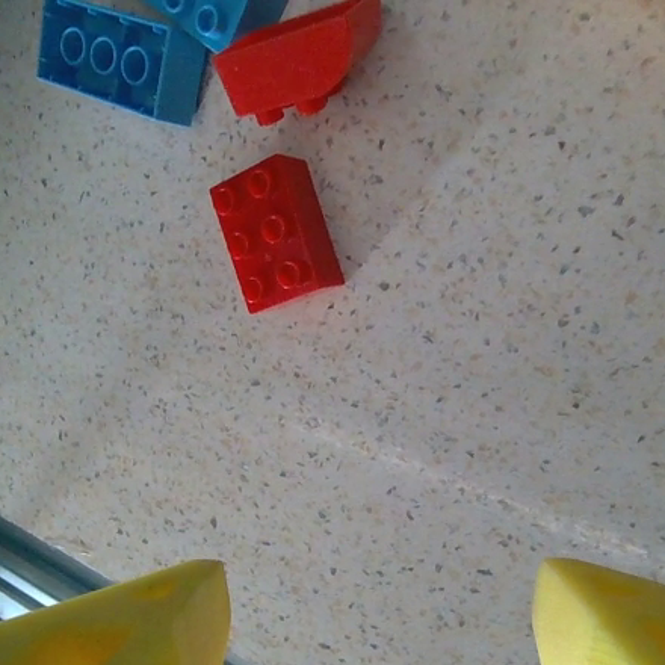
In the real world, how wide is the small red lego seen at <269, 210>? Answer: It's about 1.4 in across.
What's the range from the camera to the blue brick seen at <121, 59>? Answer: It's 8.4 in away.
Estimate the distance between the camera and the small red lego seen at <269, 210>. Answer: It's 8.0 in away.
